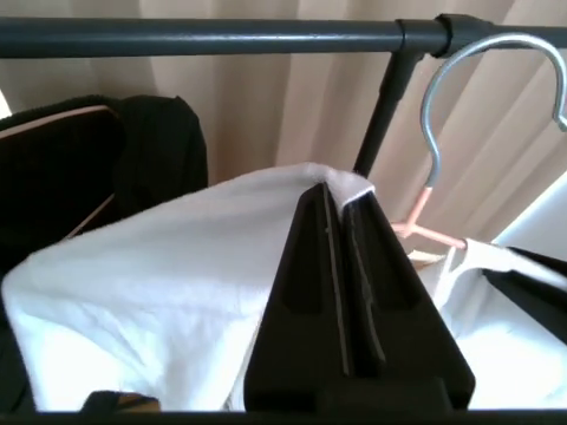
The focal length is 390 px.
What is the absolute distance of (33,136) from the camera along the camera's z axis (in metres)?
0.322

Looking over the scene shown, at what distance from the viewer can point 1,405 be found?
33.4 cm

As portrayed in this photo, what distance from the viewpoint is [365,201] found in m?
0.116

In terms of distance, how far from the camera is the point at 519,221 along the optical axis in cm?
110.7

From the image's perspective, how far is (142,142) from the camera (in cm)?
41.4

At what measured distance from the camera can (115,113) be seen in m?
0.383

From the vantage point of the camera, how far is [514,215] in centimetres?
106.4
